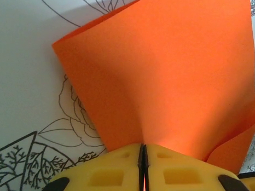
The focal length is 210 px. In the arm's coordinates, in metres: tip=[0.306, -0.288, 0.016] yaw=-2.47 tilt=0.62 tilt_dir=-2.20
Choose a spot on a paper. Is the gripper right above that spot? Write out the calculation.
Paper: pixel (170, 53)
Going straight down, the gripper lands at: (141, 151)
Gap right in the image ≈ 0.015 m
Gap up in the image ≈ 0.043 m
Image right, in the arm's axes = (cos(yaw), sin(yaw)) = (cos(-2.47), sin(-2.47)) = (-0.783, -0.622)
Image up, in the arm's axes = (-sin(yaw), cos(yaw)) = (0.622, -0.783)
Move = gap right * image right + gap up * image up = 0.015 * (-0.783, -0.622) + 0.043 * (0.622, -0.783) = (0.015, -0.043) m
Goal = tip + move = (0.306, -0.288) + (0.015, -0.043) = (0.321, -0.331) m
Distance to move = sqrt(0.015^2 + (-0.043)^2) = 0.046 m
Lined up (within 0.02 m)? 0.046 >= 0.02, so no
